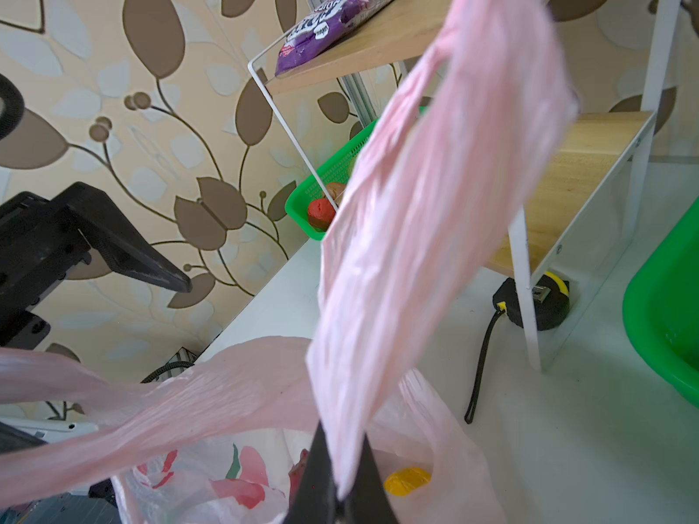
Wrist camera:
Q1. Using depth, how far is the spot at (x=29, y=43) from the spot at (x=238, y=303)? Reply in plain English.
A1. roughly 22.2 inches

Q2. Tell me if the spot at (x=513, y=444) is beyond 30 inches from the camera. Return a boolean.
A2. False

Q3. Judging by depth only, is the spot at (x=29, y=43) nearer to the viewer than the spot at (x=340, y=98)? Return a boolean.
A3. True

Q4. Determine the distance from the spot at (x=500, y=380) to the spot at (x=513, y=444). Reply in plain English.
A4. It's about 2.4 inches.

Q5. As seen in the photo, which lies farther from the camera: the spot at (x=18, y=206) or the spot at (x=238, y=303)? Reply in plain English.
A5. The spot at (x=238, y=303) is the more distant one.

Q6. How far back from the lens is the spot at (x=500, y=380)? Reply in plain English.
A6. 13.6 inches.

